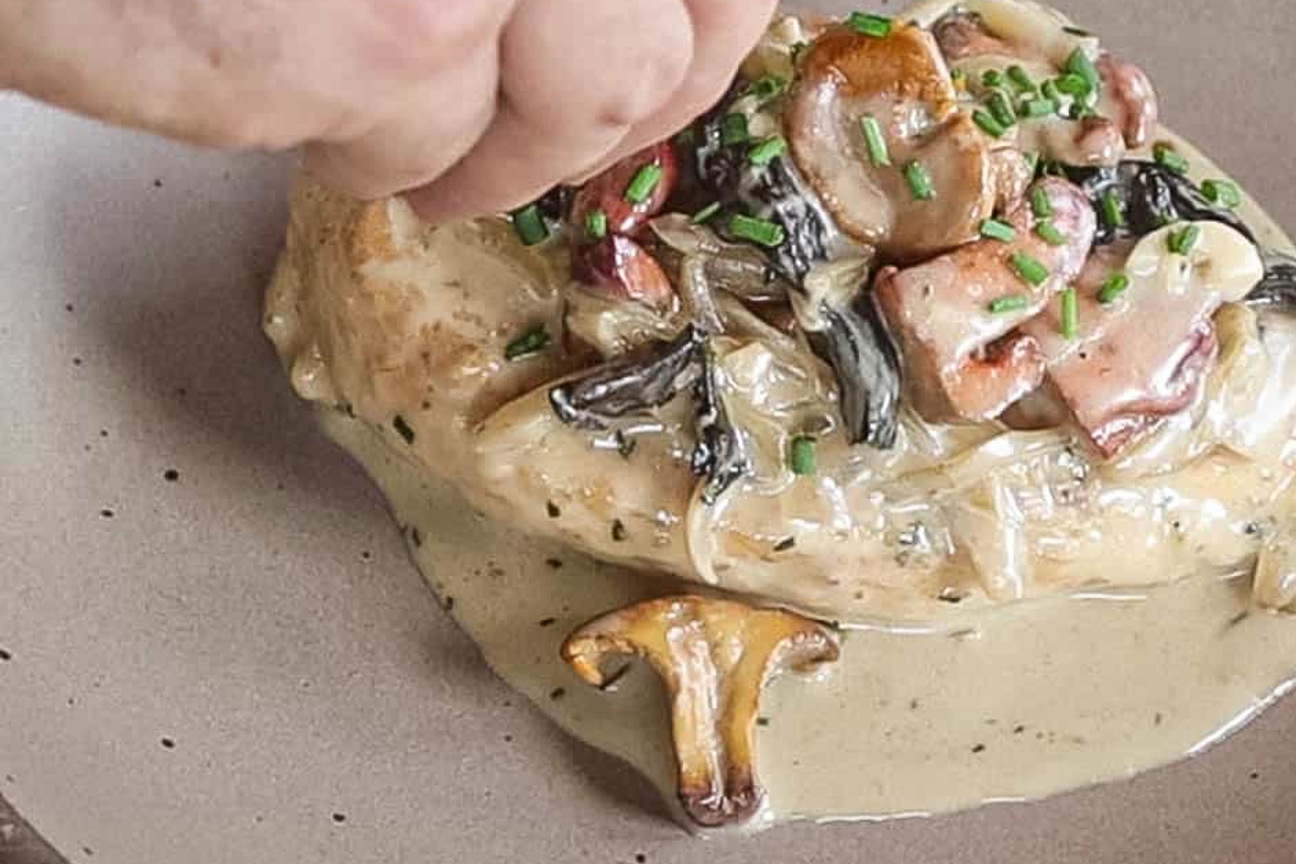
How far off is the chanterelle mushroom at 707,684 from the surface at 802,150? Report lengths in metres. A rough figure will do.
My estimate is 0.07 m.

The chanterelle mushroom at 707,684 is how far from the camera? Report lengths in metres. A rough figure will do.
I'd say 0.47 m.

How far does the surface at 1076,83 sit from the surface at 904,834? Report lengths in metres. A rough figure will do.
Best guess: 0.11 m.

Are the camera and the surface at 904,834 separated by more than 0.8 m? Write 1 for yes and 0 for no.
0

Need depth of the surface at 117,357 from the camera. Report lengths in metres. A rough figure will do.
0.50 m.

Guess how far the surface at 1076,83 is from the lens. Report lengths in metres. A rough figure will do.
The camera is 0.49 m from the surface at 1076,83.

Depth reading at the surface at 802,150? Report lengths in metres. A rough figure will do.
0.47 m or so.

